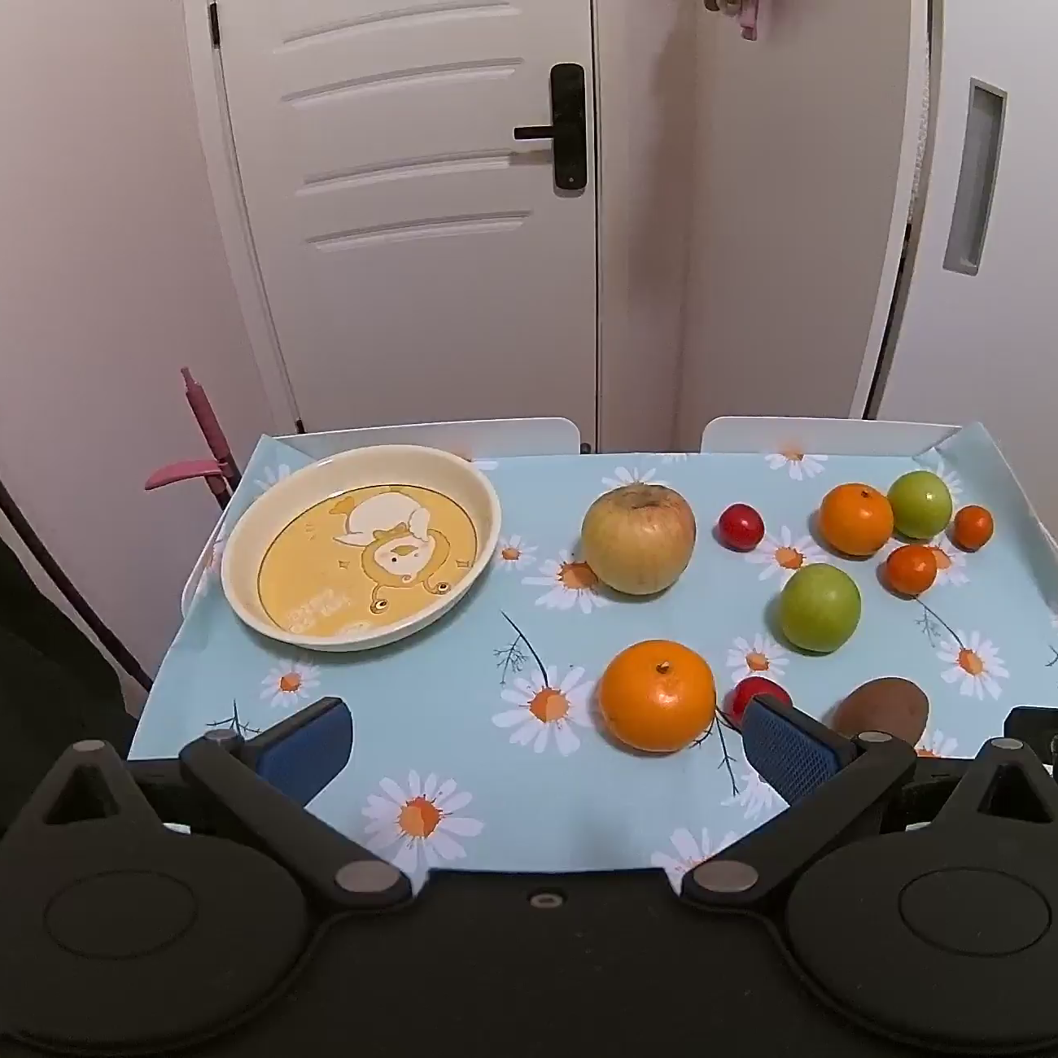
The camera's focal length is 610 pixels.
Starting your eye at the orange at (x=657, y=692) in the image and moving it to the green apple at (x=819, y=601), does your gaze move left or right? Right.
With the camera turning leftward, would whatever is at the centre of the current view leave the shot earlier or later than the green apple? Later.
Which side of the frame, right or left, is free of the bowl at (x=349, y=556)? Right.
